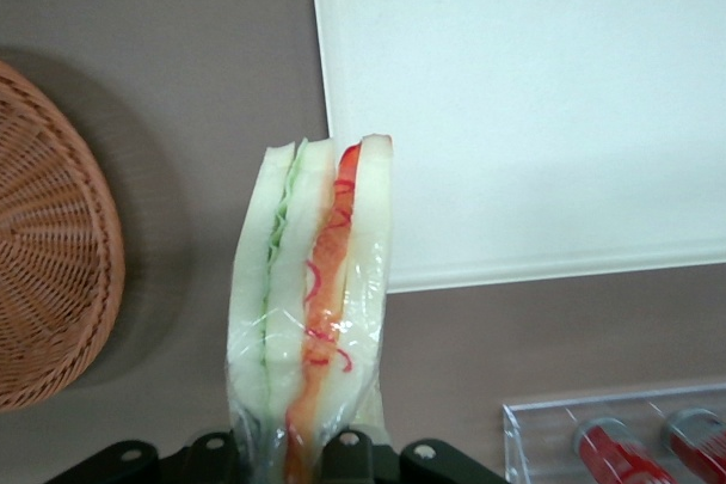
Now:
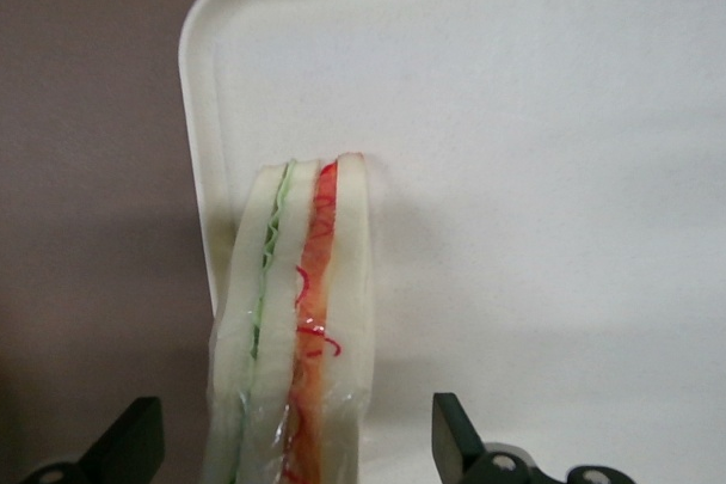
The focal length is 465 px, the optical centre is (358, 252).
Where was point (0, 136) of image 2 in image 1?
[191, 44]
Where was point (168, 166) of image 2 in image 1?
[298, 59]
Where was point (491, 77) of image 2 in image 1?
[487, 0]
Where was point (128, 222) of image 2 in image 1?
[271, 96]
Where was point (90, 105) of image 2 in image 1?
[250, 23]
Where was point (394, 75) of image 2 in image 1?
[433, 0]
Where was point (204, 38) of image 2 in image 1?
out of view
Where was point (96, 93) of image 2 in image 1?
[254, 15]
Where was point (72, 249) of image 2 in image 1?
[234, 115]
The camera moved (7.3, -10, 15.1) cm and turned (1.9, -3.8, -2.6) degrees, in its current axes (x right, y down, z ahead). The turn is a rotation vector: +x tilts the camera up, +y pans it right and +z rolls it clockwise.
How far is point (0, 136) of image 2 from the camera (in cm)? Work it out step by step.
Same point in image 1: (191, 44)
Lens distortion: small
Without the rotation = (191, 44) rotated by (-1.9, 3.8, 2.6) degrees = (236, 60)
Shift in x = 236 - 0 = 236 px
Pixels from centre = 236 - 358 = -122 px
Depth = (focal length × move right - pixels from centre × move ahead) / shift = (465 × 7.3 - (-122) × 15.1) / 236 = (3394.5 - (-1842.2)) / 236 = 5236.7 / 236 = 22.2 cm
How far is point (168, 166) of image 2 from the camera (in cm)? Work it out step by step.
Same point in image 1: (298, 59)
Lens distortion: small
Without the rotation = (298, 59) rotated by (-1.9, 3.8, 2.6) degrees = (338, 76)
Shift in x = 338 - 168 = 170 px
Pixels from centre = 338 - 358 = -20 px
Depth = (focal length × move right - pixels from centre × move ahead) / shift = (465 × 7.3 - (-20) × 15.1) / 170 = (3394.5 - (-302)) / 170 = 3696.5 / 170 = 21.7 cm
